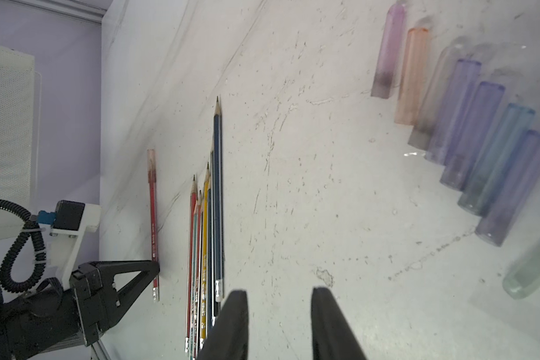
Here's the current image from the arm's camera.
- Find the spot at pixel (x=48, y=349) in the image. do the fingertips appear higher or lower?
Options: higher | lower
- higher
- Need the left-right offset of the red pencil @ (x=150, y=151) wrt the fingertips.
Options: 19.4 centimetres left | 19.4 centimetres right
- 19.4 centimetres left
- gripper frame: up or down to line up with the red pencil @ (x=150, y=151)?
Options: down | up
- down
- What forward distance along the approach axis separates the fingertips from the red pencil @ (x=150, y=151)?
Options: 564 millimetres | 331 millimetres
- 331 millimetres
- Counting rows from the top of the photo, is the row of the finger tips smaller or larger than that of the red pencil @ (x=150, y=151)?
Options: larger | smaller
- larger
